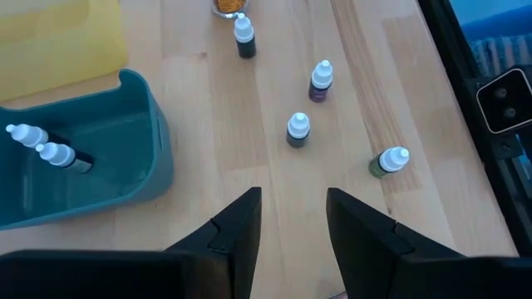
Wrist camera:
How far do you reckon the teal bin at 110,121 is from the bottle at 65,158? Measure in inches. No need to be exact. Leave out the unit. 2
Would the bottle at 65,158 go between two walls 1.2 inches apart? True or false? True
What distance is the bottle at 65,158 from the camera at? Measure in inches. No need to be exact. Leave out the unit. 9
